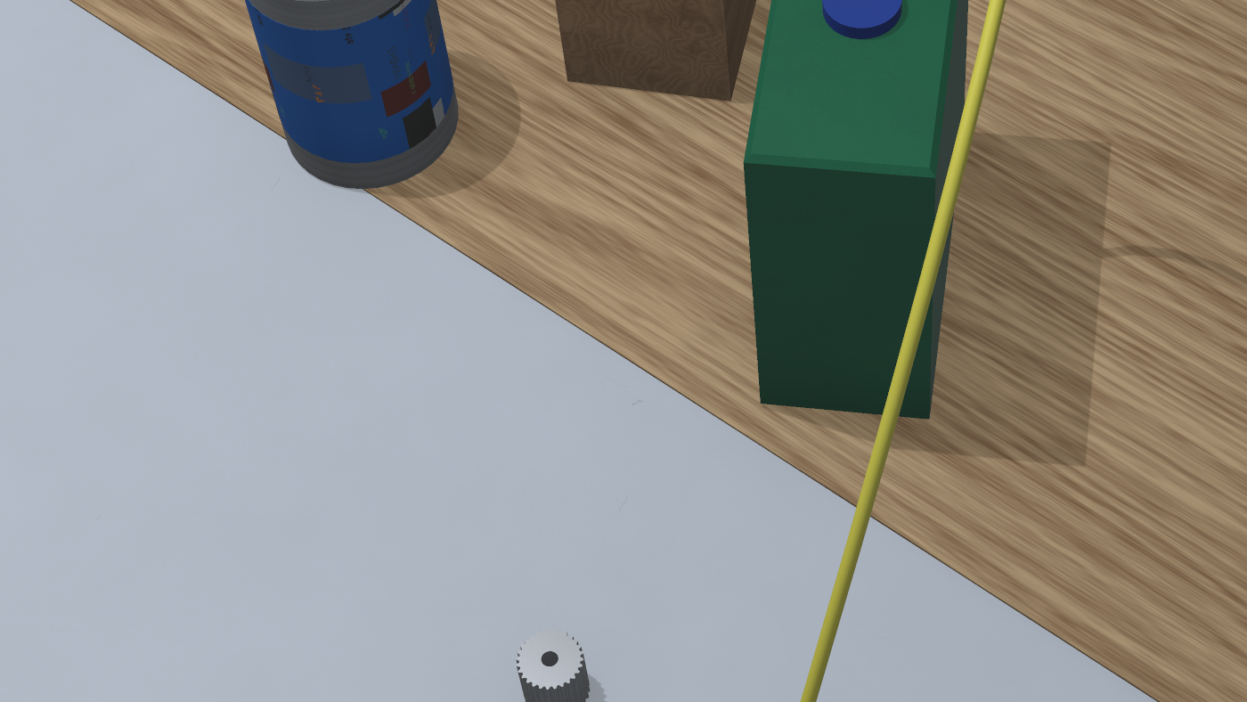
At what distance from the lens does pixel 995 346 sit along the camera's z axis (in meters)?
0.896

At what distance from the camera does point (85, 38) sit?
1.004 metres

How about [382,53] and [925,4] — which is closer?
[925,4]

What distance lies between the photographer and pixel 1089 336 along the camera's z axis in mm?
895

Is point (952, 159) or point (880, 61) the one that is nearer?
point (952, 159)

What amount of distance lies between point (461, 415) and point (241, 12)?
0.200 meters

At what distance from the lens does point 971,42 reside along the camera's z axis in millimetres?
968

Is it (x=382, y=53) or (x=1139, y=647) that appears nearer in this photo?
(x=1139, y=647)

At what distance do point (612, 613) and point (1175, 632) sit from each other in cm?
17.4

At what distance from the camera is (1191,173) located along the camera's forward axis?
0.929 m

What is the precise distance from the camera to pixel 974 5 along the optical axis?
0.978m

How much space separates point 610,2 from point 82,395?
0.224 meters

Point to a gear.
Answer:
[552, 668]

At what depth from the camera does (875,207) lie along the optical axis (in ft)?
2.589

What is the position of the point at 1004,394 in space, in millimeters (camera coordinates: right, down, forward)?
(124, 14, 885)

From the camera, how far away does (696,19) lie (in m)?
0.927

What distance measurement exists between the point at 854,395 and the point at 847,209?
100 mm

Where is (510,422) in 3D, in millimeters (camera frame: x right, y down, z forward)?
(-37, 24, 896)
